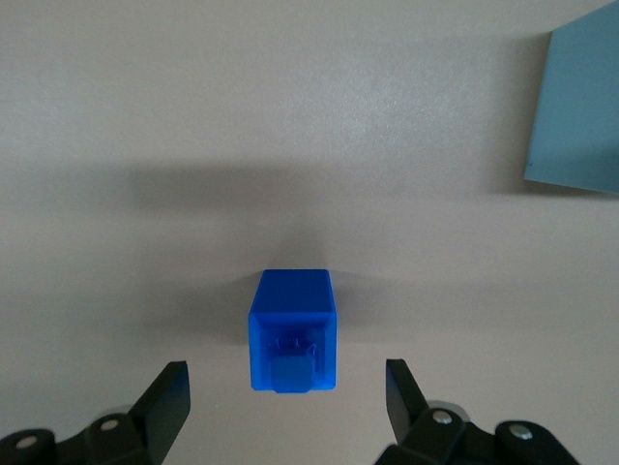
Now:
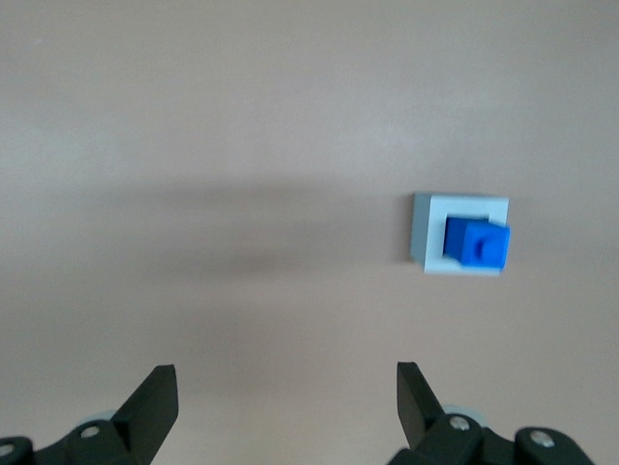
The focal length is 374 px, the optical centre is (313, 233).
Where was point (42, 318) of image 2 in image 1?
out of view
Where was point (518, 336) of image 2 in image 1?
out of view
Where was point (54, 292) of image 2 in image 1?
out of view
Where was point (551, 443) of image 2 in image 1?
on the gripper
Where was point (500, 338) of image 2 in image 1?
out of view
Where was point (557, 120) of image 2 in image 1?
out of view
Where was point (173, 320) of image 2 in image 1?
[6, 347]
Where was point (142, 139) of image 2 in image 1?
out of view
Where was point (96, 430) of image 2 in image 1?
on the gripper
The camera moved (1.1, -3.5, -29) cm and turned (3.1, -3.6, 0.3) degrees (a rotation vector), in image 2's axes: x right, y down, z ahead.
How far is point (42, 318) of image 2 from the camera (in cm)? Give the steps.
Same point in image 1: out of view, so can't triangulate
Depth ≈ 56.7 cm
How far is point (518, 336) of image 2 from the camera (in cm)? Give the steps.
Same point in image 1: out of view, so can't triangulate
Depth ≈ 54.5 cm
